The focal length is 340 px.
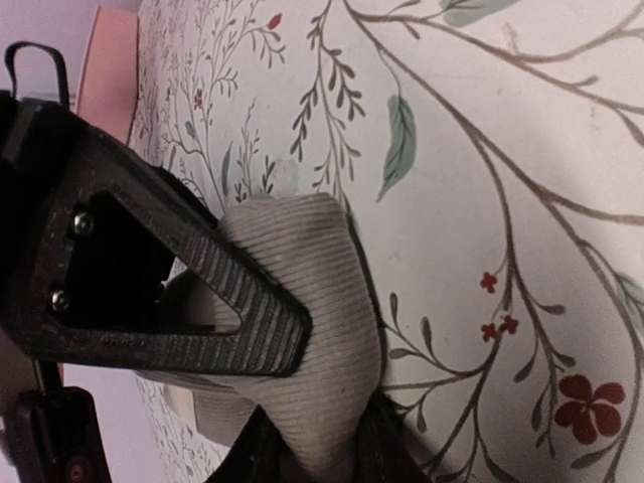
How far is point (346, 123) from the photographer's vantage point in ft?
0.323

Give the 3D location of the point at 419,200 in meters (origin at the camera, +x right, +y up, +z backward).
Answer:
(0.024, 0.009, -0.081)

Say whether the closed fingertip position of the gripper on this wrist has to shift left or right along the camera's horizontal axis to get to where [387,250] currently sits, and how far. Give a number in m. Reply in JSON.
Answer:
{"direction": "right", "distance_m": 0.018}

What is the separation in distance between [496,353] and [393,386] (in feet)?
0.109

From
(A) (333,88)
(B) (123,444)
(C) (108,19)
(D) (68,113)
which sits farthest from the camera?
(B) (123,444)

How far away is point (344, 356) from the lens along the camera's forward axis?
2.99 inches

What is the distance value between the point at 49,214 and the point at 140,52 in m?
0.477

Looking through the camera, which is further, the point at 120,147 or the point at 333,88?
the point at 333,88

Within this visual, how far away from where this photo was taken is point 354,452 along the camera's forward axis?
0.249 feet

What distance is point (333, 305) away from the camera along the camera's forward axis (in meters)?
0.079

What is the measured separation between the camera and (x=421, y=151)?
0.079 m

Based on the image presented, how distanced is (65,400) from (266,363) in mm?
87

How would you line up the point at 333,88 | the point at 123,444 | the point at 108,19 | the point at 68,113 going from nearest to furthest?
the point at 68,113 < the point at 333,88 < the point at 108,19 < the point at 123,444

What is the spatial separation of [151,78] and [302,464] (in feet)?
1.273

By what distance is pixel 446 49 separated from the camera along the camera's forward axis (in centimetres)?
7.1

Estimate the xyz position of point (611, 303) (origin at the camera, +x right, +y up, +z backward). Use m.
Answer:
(0.054, -0.012, -0.046)

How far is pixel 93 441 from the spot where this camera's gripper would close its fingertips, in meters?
0.093

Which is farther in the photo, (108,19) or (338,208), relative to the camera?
(108,19)

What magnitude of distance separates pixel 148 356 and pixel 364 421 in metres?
0.055

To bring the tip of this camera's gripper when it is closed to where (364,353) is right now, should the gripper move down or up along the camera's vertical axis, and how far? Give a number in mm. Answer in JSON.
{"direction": "up", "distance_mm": 24}

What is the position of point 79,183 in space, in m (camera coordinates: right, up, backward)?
(-0.060, 0.013, -0.071)

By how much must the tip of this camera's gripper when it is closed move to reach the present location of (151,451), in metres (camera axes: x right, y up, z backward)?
(-0.291, -0.319, -0.372)

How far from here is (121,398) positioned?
1.594ft

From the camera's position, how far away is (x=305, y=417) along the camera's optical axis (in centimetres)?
7.1

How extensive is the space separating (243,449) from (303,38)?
5.12 inches

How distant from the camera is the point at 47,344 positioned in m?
0.066

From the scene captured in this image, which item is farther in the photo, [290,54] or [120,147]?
[290,54]
